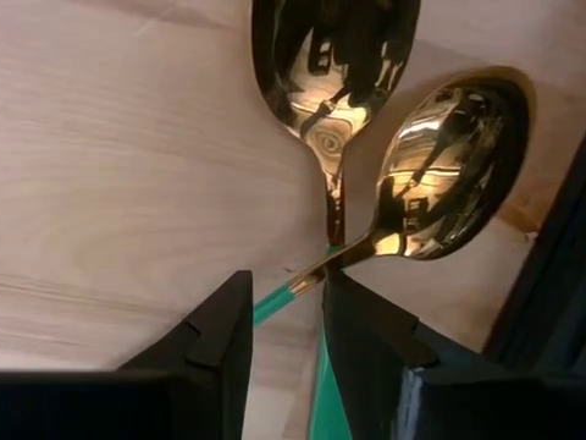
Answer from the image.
Guess how far point (172, 292) is from the lens. [cm] -> ~12.3 centimeters.
How far is point (116, 93) from where the picture was taken, in cm? -> ~10.0 centimeters.
Camera distance of point (265, 400), in cm? -> ~14.7 centimeters.
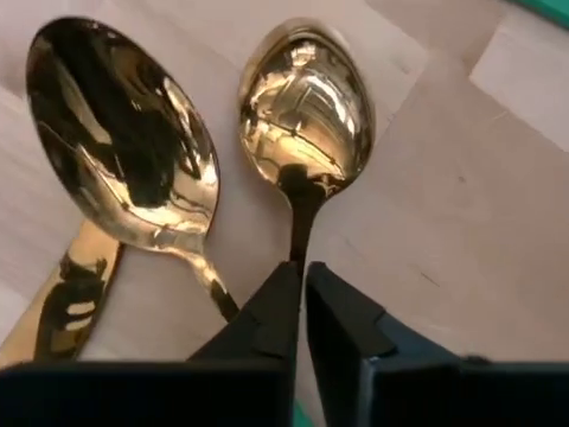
Guess how far point (369, 151) is from the lens. [cm] -> ~12.6 centimeters.
How far is point (341, 288) from where the picture was taken, in cm? -> ~8.3 centimeters.
Camera distance of point (524, 164), in cm? -> ~13.8 centimeters.
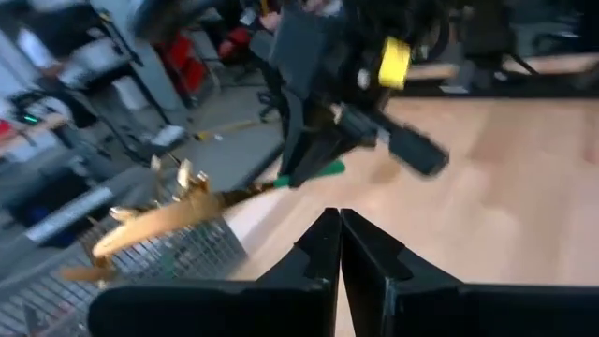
Guess how far point (435, 98) is from the lens. [cm] -> ~69.3 centimeters.
How far is point (256, 261) from where the picture was taken, in cm? -> ~48.6 centimeters.
Camera distance of point (573, 139), in cm? -> ~47.2 centimeters.
